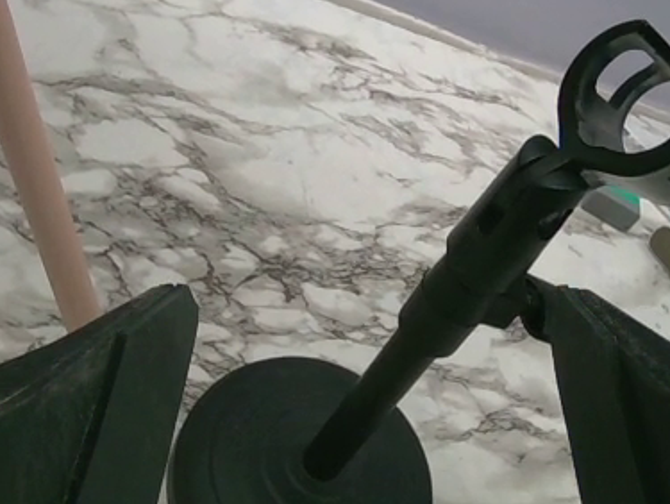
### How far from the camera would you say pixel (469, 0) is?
I'd estimate 66.1 centimeters.

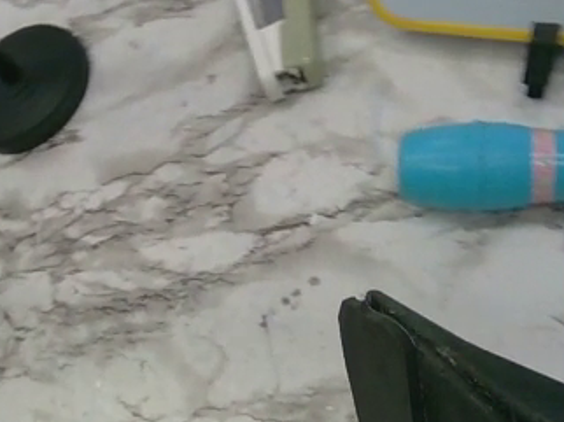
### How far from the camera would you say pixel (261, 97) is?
I'd estimate 44.8 centimeters.

